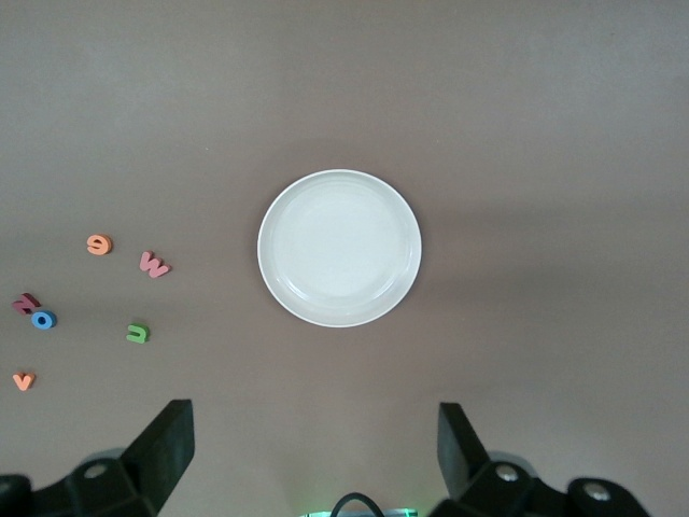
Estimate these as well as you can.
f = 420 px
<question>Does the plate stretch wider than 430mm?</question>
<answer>No</answer>
